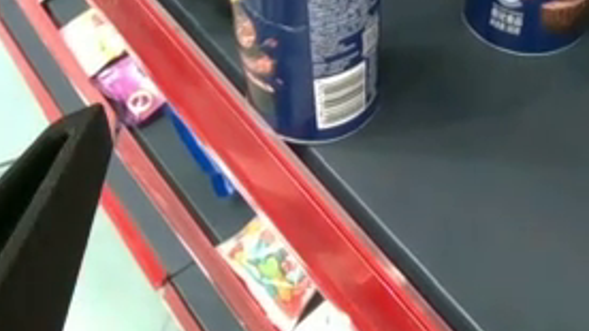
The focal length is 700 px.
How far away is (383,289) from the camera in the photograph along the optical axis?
10.77 inches

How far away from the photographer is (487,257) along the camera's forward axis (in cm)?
27.1

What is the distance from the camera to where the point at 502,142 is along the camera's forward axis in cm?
30.4

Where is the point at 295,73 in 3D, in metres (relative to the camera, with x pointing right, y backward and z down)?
(0.000, -0.274, -0.036)

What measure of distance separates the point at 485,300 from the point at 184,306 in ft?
3.031

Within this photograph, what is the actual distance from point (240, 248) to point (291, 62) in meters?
0.486

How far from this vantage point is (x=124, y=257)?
1303mm

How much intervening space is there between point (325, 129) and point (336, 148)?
12 millimetres

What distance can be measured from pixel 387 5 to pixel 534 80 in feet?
0.287

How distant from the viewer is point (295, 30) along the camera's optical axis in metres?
0.256

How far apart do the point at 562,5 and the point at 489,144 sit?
0.072 meters

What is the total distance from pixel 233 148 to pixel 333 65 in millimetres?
87

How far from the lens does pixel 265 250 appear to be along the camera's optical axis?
0.725m

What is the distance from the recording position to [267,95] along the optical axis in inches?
11.46

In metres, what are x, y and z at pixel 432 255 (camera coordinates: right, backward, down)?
(0.054, -0.274, 0.035)

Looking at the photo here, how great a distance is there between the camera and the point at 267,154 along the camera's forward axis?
1.059 feet

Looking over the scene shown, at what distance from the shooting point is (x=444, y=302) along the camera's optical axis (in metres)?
0.264

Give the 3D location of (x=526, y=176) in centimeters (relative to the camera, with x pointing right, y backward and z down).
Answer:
(9.8, -29.2, 0.5)
